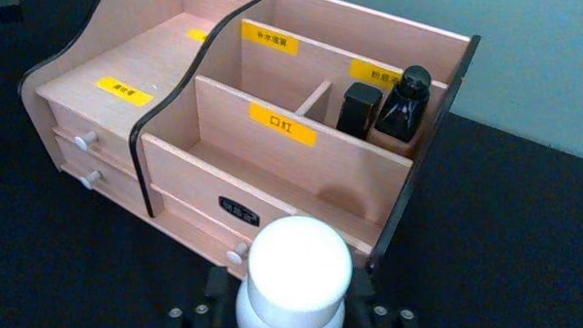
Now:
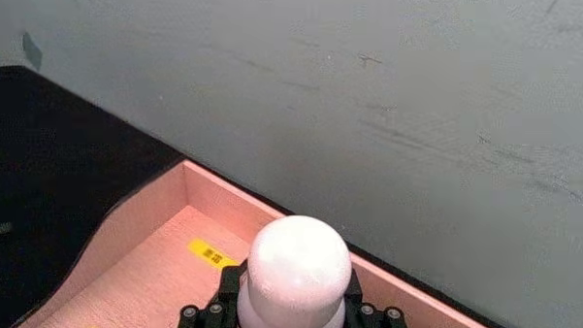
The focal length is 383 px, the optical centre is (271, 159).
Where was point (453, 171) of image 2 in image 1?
out of view
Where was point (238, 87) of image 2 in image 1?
out of view
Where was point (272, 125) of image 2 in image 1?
out of view
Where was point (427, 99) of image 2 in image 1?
out of view
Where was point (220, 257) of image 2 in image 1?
hidden
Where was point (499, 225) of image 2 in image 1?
[463, 7]
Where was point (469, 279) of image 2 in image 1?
hidden
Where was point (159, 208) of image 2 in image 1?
[158, 0]
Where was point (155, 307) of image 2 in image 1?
[163, 66]
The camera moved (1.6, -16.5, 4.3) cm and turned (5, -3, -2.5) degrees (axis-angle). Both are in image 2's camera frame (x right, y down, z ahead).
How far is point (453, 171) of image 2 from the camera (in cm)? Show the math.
In image 1: out of view, so can't triangulate
Depth: about 32.5 cm
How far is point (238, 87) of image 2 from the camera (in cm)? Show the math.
In image 1: out of view, so can't triangulate
Depth: about 42.5 cm
